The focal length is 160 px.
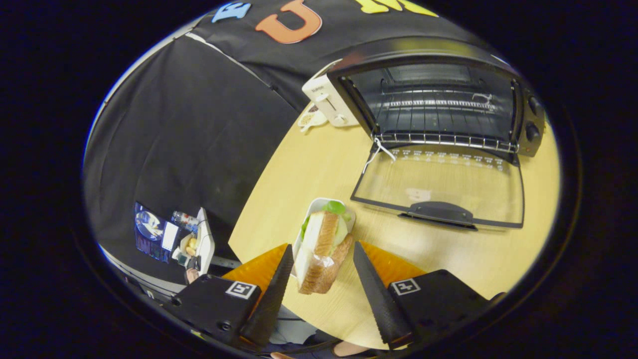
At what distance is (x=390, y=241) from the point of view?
0.231m

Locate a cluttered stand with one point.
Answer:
(189, 239)

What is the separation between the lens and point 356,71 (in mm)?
179

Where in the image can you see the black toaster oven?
(439, 95)

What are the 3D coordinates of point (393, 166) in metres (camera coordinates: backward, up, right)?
(-0.293, 0.044, 0.135)

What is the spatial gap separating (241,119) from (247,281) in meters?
0.890

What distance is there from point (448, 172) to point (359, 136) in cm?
24.2

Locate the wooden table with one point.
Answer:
[309, 165]

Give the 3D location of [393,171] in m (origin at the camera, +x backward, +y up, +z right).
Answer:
(-0.287, 0.032, 0.133)

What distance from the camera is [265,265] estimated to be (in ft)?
0.337

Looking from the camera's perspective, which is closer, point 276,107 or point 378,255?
point 378,255

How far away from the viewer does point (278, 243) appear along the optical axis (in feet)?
1.196

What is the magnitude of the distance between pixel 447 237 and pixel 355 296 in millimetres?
181

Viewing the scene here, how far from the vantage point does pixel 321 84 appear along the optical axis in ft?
0.965

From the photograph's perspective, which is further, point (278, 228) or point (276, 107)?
point (276, 107)

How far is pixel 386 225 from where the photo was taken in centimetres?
25.0

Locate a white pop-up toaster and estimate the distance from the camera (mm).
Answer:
[331, 100], 331 mm

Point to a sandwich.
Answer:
(322, 249)

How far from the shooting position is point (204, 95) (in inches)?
20.83

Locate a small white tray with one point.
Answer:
(319, 206)

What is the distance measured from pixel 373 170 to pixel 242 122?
764 mm

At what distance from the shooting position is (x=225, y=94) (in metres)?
0.601

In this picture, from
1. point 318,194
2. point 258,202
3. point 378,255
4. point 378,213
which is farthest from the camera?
point 258,202
